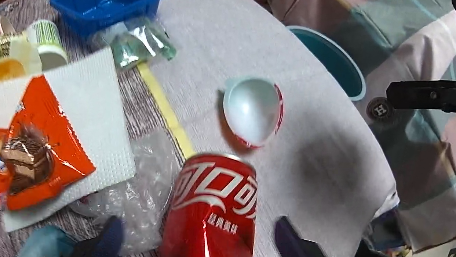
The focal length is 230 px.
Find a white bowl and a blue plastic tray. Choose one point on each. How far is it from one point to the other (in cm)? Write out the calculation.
White bowl: at (253, 113), depth ≈ 21.4 cm
Blue plastic tray: at (110, 5), depth ≈ 27.8 cm
Gap across the image ≈ 28.0 cm
Depth gap = 27.8 - 21.4 = 6.4 cm
Total distance = √(gap across the image² + depth gap²) = √(28.0² + 6.4²) = 28.7 cm
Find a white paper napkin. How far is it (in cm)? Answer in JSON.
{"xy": [93, 113], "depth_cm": 14.9}
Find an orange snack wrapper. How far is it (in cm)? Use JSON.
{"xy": [35, 146], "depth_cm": 10.8}
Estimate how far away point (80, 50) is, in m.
0.229
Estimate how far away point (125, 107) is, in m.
0.202
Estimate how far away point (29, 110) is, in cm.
11.1
